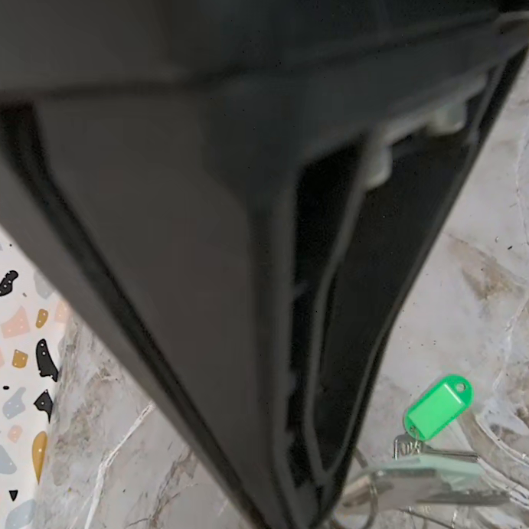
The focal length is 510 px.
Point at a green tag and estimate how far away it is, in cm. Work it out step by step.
Pixel: (439, 408)
Opposite edges: (408, 434), (468, 381)
Apparent size = sqrt((468 - 408)**2 + (434 - 381)**2) = 80 px
Physical size ~ 5.0 cm
Depth = focal length * physical size / apparent size = 510 * 5.0 / 80 = 31.9 cm
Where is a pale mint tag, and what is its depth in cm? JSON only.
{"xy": [446, 465], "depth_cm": 32.0}
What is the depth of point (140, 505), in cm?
48.5
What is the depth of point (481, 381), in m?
0.323
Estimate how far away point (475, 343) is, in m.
0.333
